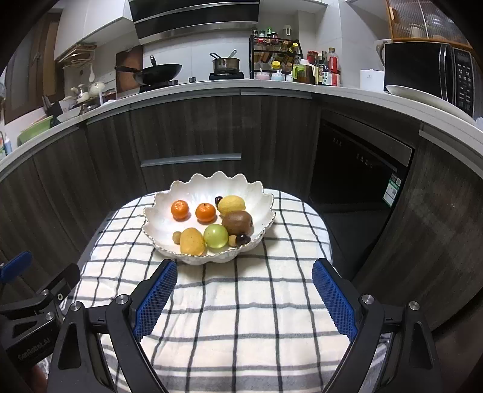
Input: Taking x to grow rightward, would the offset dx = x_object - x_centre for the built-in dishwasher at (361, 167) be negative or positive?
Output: positive
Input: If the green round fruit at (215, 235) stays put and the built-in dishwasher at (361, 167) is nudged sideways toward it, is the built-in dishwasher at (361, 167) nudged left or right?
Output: left
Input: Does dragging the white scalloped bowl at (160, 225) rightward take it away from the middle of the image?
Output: no
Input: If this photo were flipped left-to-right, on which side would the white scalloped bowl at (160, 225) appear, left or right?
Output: right
